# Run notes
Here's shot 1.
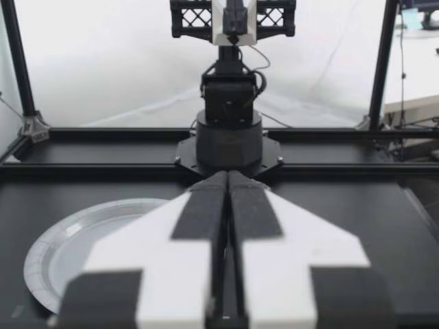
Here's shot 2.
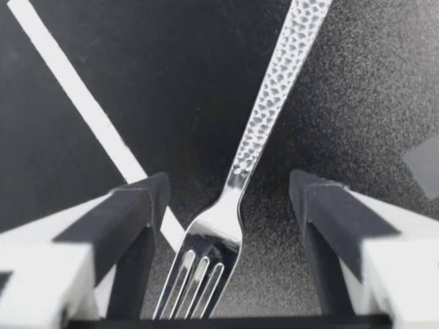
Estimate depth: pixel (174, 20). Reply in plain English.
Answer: Roughly 173 mm from the viewpoint.
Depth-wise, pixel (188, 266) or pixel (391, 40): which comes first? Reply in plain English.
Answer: The nearer one is pixel (391, 40).
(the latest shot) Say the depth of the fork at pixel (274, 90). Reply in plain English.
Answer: Depth: 173 mm.
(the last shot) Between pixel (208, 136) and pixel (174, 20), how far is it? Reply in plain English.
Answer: Roughly 48 mm.
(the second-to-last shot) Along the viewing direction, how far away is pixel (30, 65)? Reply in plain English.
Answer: The depth is 912 mm.
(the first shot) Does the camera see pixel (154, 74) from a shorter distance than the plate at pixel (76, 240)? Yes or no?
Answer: No.
